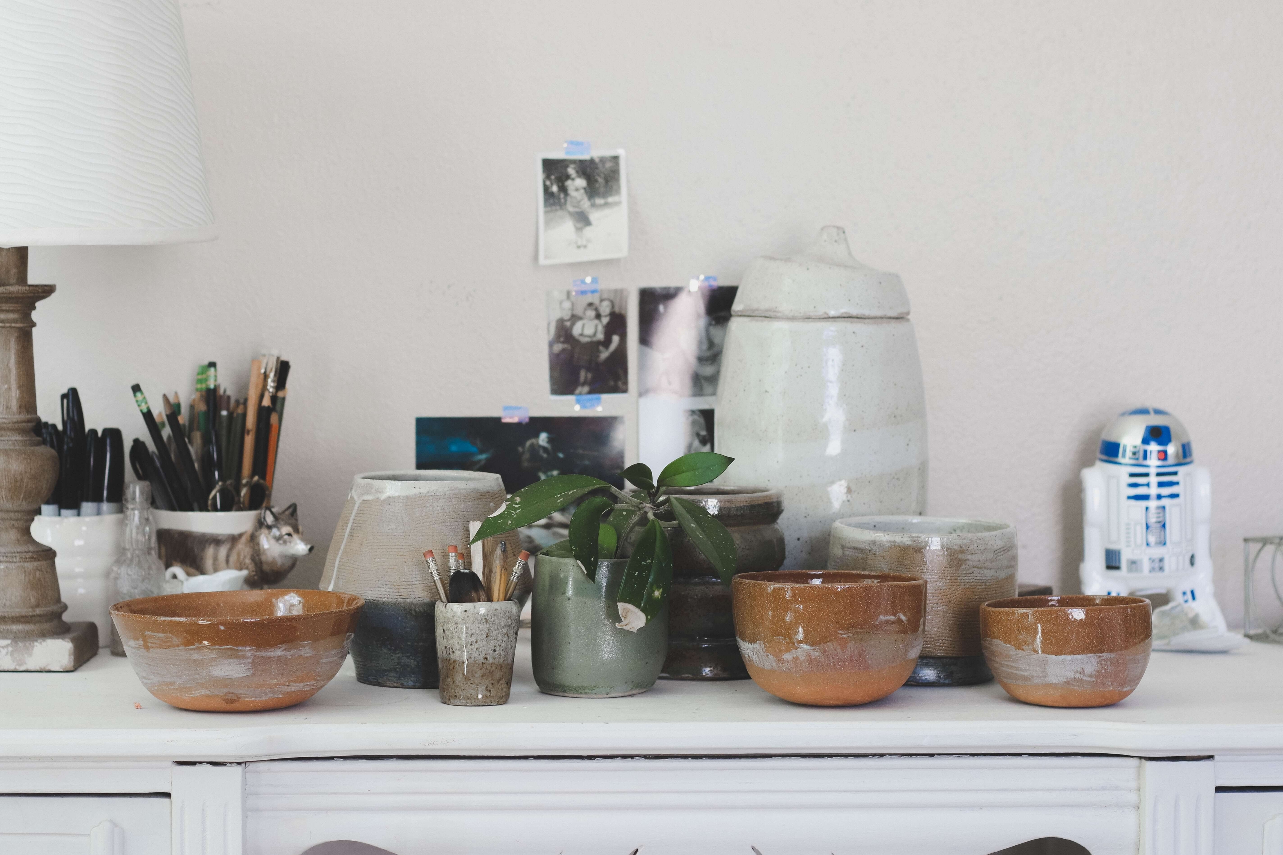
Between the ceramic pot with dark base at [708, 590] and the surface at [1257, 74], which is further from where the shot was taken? the surface at [1257, 74]
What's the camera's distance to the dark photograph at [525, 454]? 130.9 centimetres
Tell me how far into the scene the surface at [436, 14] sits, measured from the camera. 129.8 centimetres
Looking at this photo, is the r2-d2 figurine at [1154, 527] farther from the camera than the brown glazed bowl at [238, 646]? yes
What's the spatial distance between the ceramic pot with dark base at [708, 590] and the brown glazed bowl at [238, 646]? 30.6 centimetres
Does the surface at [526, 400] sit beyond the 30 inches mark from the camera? yes
